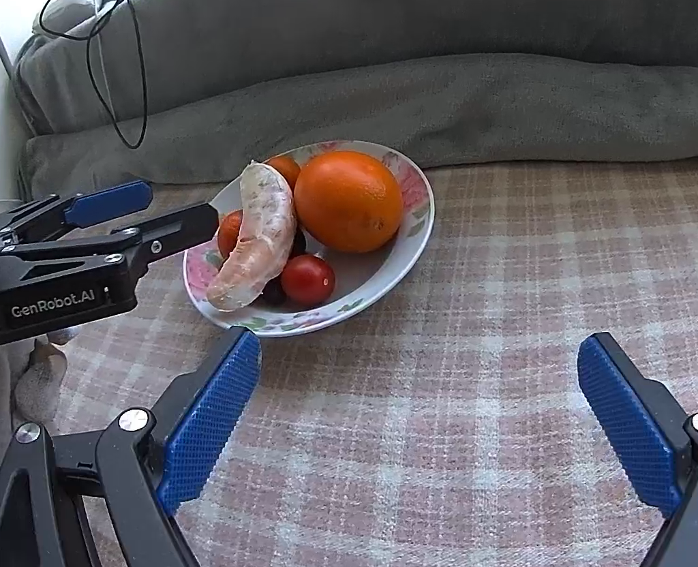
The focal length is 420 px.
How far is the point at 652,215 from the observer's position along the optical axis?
23.6 centimetres

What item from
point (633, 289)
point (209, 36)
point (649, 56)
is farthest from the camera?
point (209, 36)

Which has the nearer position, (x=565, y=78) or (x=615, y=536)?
(x=615, y=536)

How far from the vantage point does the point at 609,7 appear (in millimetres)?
222

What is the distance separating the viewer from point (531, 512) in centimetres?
16.0

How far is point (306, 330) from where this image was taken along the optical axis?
0.720ft

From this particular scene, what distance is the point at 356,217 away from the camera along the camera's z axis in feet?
0.79

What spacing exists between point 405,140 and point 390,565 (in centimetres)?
29.0

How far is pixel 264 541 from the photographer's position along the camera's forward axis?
0.604ft

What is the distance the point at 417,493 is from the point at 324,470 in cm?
4.9

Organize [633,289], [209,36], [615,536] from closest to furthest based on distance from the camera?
[615,536]
[633,289]
[209,36]

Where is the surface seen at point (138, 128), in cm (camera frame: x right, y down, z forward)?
(-23.7, -15.6, 39.5)

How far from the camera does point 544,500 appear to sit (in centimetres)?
16.1

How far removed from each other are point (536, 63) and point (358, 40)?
149 millimetres

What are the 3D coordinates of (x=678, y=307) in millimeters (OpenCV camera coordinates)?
(192, 22, 193)

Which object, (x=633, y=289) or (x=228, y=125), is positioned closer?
(x=633, y=289)

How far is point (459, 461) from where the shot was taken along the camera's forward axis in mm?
186

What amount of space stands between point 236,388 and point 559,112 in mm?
289

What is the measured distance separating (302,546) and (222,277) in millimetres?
154

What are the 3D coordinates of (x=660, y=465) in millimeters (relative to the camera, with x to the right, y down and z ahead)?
(58, 39, 60)

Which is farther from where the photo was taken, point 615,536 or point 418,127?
point 418,127

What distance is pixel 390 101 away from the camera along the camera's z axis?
315 millimetres

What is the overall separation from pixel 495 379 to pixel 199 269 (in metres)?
0.20
